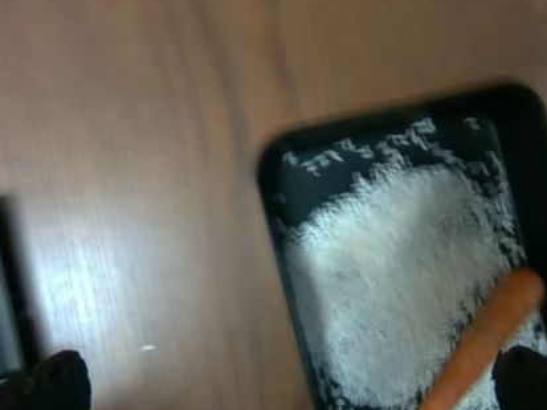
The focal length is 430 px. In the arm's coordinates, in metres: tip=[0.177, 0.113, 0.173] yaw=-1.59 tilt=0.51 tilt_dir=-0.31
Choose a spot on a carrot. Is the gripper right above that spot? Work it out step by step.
Carrot: pixel (517, 296)
Going straight down, the gripper lands at: (241, 281)
Error right in the image ≈ 0.176 m
Error up in the image ≈ -0.009 m
Image right, in the arm's axes = (cos(yaw), sin(yaw)) = (cos(-1.59), sin(-1.59)) = (-0.019, -1.000)
Image up, in the arm's axes = (-sin(yaw), cos(yaw)) = (1.000, -0.019)
Move = error right · image right + error up · image up = 0.176 · (-0.019, -1.000) + (-0.009) · (1.000, -0.019) = (-0.012, -0.176) m
Goal = tip + move = (0.177, 0.113) + (-0.012, -0.176) = (0.165, -0.063) m
Length of the move = √((-0.012)² + (-0.176)²) = 0.176 m
Lined up (within 0.02 m)? 0.176 ≥ 0.02, so no
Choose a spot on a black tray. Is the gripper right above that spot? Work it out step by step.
Black tray: pixel (505, 107)
Going straight down, the gripper lands at: (241, 281)
Error right in the image ≈ 0.173 m
Error up in the image ≈ 0.117 m
Image right, in the arm's axes = (cos(yaw), sin(yaw)) = (cos(-1.59), sin(-1.59)) = (-0.019, -1.000)
Image up, in the arm's axes = (-sin(yaw), cos(yaw)) = (1.000, -0.019)
Move = error right · image right + error up · image up = 0.173 · (-0.019, -1.000) + 0.117 · (1.000, -0.019) = (0.114, -0.175) m
Goal = tip + move = (0.177, 0.113) + (0.114, -0.175) = (0.291, -0.062) m
Length of the move = √(0.114² + (-0.175)²) = 0.209 m
Lined up (within 0.02 m)? 0.209 ≥ 0.02, so no
